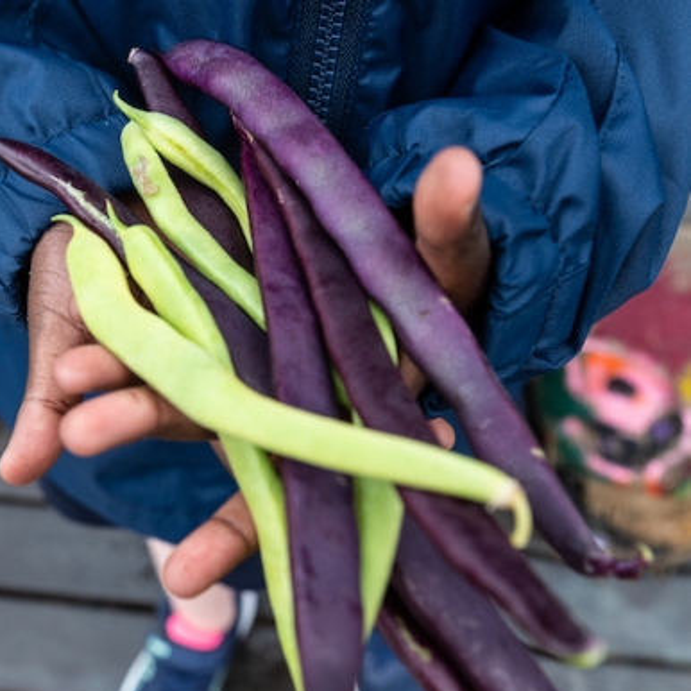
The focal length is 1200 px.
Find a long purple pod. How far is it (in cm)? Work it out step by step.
Location: (394, 287)
Edges: (201, 40), (609, 571)
Apparent size = √((609 - 201)² + (571 - 40)²) = 670 px
Physical size ≈ 18.4 cm
Depth = focal length × physical size / apparent size = 1200 × 18.4 / 670 = 33.0 cm
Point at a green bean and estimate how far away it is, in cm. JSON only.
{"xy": [238, 452], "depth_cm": 31.8}
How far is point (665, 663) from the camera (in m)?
0.586
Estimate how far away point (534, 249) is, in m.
0.355
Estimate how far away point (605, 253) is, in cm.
37.9
